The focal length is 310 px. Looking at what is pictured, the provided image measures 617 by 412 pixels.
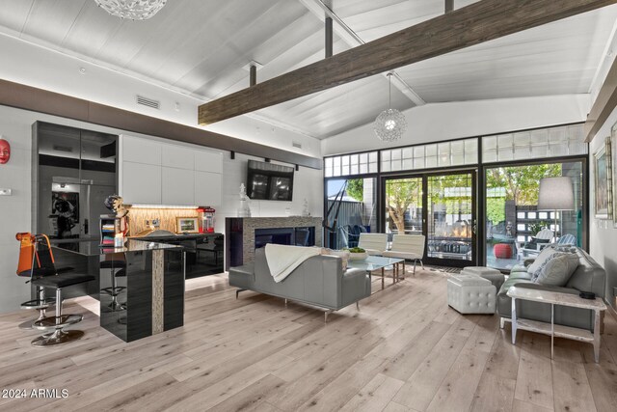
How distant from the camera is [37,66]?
408cm

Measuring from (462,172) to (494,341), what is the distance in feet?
14.6

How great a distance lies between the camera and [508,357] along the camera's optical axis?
8.80 ft

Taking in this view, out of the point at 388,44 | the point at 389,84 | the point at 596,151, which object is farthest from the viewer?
the point at 389,84

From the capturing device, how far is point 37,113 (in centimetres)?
412

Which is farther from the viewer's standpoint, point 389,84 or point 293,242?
point 293,242

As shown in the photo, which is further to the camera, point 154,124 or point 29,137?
point 154,124

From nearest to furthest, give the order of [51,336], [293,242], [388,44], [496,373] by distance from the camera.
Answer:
[496,373], [51,336], [388,44], [293,242]

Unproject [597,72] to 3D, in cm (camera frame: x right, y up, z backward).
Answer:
(415, 191, -450)

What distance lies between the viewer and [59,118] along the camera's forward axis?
431cm

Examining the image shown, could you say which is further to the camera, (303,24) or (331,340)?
(303,24)

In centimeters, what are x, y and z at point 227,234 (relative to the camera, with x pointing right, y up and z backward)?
(-165, -59, -633)

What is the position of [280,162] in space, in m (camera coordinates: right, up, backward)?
(-0.71, 1.08, -7.77)

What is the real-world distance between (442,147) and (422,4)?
12.7ft

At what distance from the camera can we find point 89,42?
4078 millimetres

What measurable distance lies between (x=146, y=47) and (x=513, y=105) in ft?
21.0

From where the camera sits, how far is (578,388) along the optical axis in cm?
221

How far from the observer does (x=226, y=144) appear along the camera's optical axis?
6.43 metres

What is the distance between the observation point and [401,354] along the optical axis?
2.72 m

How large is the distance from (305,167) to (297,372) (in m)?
6.48

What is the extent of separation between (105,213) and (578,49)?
22.5 feet

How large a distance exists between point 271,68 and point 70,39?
2.64 metres

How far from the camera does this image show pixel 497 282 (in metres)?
4.26
